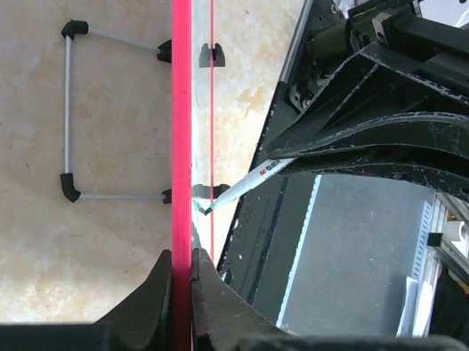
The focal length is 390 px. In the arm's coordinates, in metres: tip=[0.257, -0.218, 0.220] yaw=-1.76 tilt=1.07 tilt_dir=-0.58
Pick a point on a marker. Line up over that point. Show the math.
Marker: pixel (254, 178)
Where the gripper would land: (41, 245)
Gap right in the picture ≈ 0.094 m
Gap up in the picture ≈ 0.047 m
Picture right, in the arm's axes = (cos(yaw), sin(yaw)) = (cos(-1.76), sin(-1.76)) = (-0.188, -0.982)
Picture up, in the arm's axes = (-sin(yaw), cos(yaw)) = (0.982, -0.188)
Move = gap right × picture right + gap up × picture up = 0.094 × (-0.188, -0.982) + 0.047 × (0.982, -0.188) = (0.028, -0.101) m
Goal = tip + move = (0.257, -0.218) + (0.028, -0.101) = (0.285, -0.319) m
Distance to move = √(0.028² + (-0.101)²) = 0.105 m
Lined up already (within 0.02 m)? 0.105 ≥ 0.02, so no
